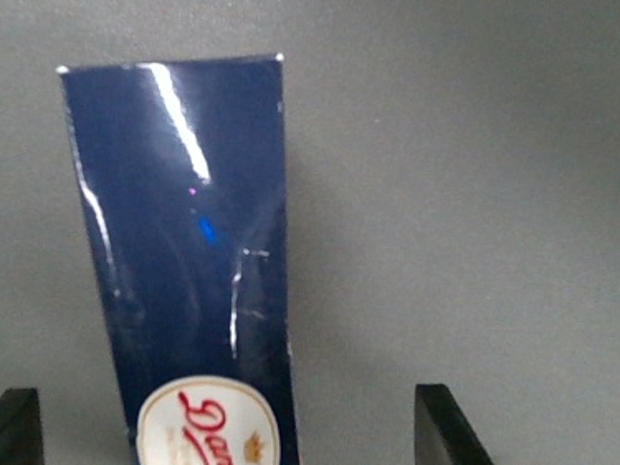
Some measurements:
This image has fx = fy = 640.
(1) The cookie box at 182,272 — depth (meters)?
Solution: 0.119
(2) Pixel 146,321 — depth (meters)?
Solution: 0.121
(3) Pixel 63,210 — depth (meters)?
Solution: 0.195
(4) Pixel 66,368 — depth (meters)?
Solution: 0.203
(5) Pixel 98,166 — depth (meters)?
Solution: 0.114
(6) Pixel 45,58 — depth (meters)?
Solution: 0.189
